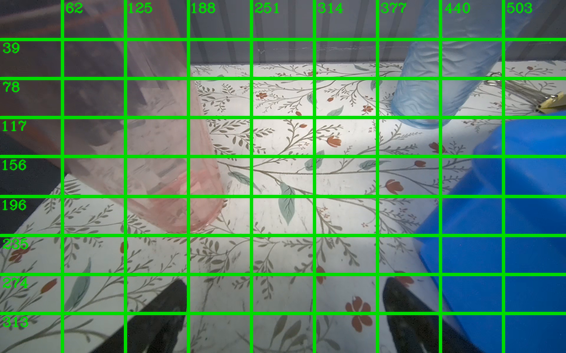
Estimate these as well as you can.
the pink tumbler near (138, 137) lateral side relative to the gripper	left
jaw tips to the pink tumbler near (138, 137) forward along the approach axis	2.6 centimeters
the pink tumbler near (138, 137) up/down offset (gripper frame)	6.2 centimeters up
